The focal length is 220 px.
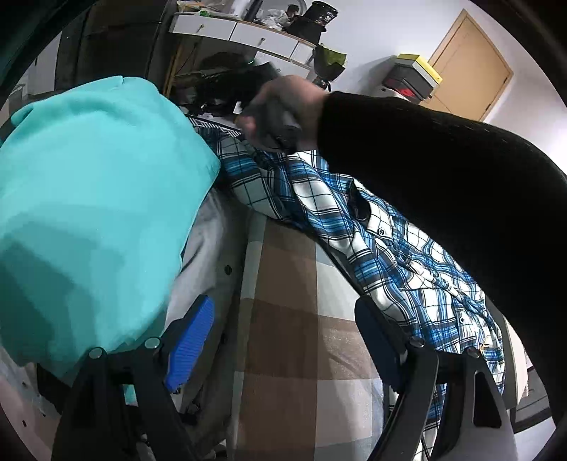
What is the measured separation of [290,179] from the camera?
24.2 centimetres

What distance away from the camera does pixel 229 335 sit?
0.168m

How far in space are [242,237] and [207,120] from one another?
4.048 ft

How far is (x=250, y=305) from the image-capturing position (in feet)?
0.567

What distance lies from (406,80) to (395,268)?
1.557 metres

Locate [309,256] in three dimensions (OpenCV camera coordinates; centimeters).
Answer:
(2.6, 1.9, 23.0)

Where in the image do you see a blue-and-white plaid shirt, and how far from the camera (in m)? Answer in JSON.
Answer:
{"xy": [389, 248], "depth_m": 0.269}

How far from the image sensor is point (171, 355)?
62 mm

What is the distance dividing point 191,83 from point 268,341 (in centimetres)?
151.3

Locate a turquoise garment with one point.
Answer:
(88, 195)

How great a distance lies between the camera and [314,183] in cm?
24.6

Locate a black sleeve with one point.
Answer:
[402, 148]

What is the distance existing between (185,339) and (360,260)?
210mm

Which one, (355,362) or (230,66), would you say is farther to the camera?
(230,66)

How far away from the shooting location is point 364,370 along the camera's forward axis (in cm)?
17.3

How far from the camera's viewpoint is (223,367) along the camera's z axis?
14.7cm

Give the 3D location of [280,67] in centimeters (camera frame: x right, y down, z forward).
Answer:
(-2.5, -94.5, 93.1)

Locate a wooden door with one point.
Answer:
[471,67]

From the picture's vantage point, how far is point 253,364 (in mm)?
143

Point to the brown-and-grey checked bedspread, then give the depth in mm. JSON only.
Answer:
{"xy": [283, 319], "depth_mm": 177}

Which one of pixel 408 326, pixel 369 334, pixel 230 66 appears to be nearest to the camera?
pixel 369 334

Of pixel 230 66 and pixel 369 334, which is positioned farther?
pixel 230 66
